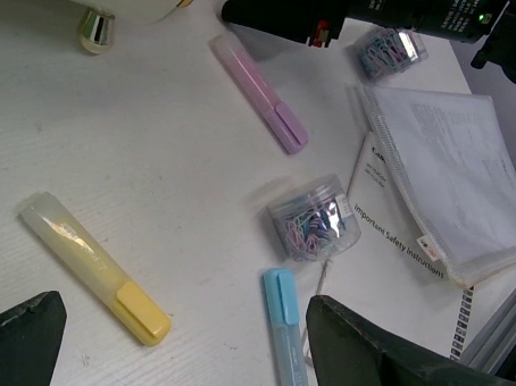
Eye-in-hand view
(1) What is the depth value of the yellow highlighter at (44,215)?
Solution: 10.5 inches
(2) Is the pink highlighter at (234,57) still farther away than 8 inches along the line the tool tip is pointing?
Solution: yes
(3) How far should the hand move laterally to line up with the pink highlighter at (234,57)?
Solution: 1.3 inches right
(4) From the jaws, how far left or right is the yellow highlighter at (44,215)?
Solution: 3.5 inches left
